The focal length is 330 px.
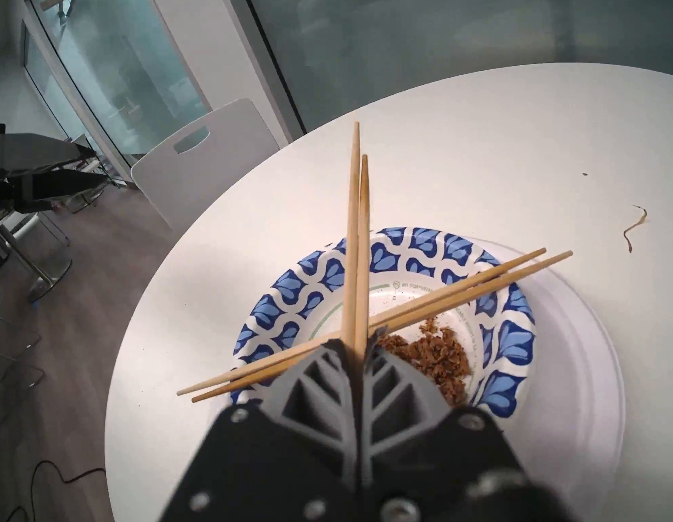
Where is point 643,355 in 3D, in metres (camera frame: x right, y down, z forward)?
(0.190, 0.059, 0.169)

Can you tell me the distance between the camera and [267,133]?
3.654ft

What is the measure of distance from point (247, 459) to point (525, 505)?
0.174ft

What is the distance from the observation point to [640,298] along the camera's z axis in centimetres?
19.4

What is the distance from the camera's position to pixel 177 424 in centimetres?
26.3

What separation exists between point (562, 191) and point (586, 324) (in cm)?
18.4

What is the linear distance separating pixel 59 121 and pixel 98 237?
2827 mm

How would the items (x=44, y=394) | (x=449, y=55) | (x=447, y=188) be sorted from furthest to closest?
(x=44, y=394), (x=449, y=55), (x=447, y=188)

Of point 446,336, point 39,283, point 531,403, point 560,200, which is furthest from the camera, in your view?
point 39,283

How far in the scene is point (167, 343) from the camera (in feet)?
1.132

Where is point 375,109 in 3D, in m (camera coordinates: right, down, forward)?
(0.077, -0.307, 0.651)

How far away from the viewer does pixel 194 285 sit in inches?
16.18

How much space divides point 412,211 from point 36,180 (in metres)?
0.380

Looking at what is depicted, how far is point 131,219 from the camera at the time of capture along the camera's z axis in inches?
125.26

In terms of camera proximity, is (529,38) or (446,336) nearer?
(446,336)

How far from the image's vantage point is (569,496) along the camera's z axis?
0.387ft

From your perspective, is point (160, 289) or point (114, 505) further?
point (160, 289)

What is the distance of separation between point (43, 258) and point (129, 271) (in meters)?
2.117

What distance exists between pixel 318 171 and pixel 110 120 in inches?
141.24

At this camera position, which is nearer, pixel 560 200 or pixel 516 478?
pixel 516 478

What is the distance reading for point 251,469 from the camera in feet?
0.201

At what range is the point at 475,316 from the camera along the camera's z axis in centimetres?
20.1

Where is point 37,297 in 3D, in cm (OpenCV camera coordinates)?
(-280.2, 34.5, 273.0)
